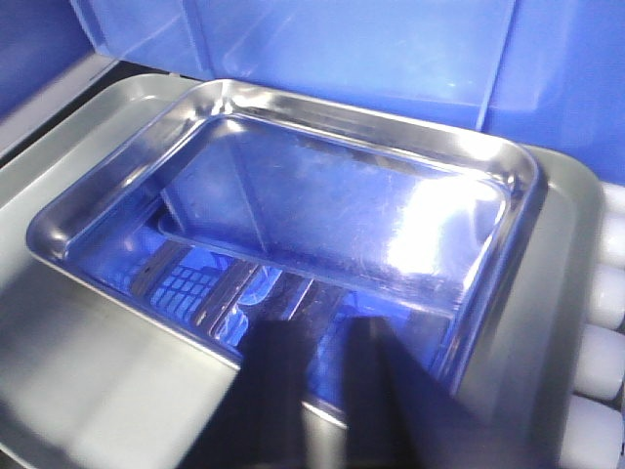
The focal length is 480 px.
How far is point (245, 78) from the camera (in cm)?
35.4
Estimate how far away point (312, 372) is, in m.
0.235
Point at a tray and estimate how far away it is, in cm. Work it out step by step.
Pixel: (259, 202)
Edges: (125, 142), (491, 305)
Span in the image = √((491 - 125)² + (305 - 142)²) = 401 px
True span ≈ 24.1 cm
Distance = focal length × true span / span in the image = 480 × 24.1 / 401 = 28.8 cm
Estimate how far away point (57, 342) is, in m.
0.256
